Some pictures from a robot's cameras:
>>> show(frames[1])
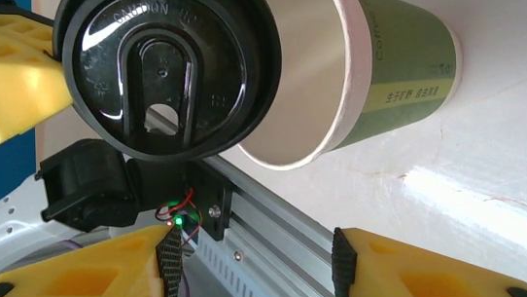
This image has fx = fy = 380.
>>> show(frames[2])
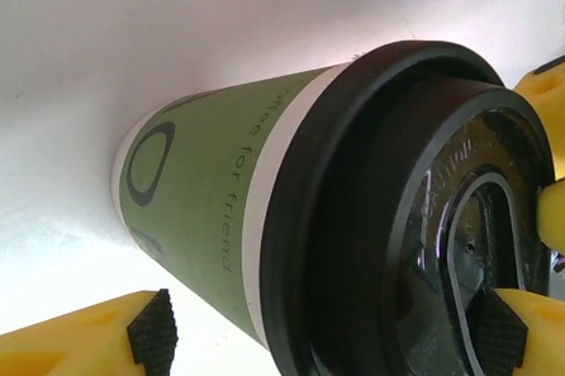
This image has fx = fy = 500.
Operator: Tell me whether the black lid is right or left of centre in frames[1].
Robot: Left
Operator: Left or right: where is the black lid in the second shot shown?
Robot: Right
